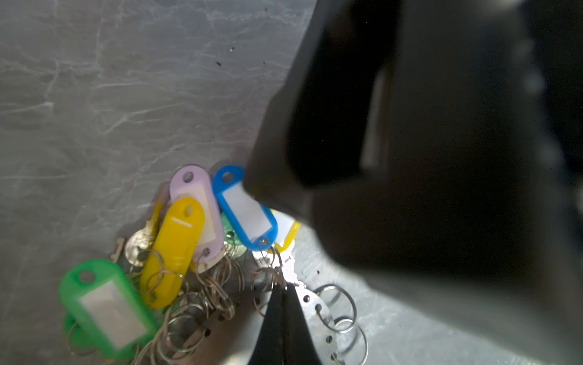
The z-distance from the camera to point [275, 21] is 6 inches.
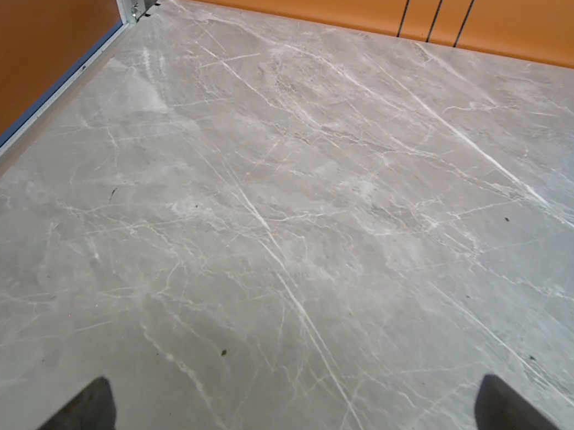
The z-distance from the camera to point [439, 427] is 7 inches.
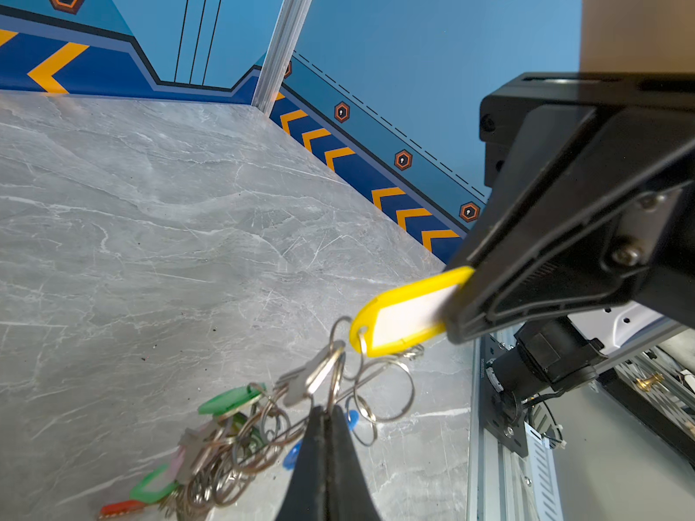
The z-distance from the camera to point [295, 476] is 3 inches.
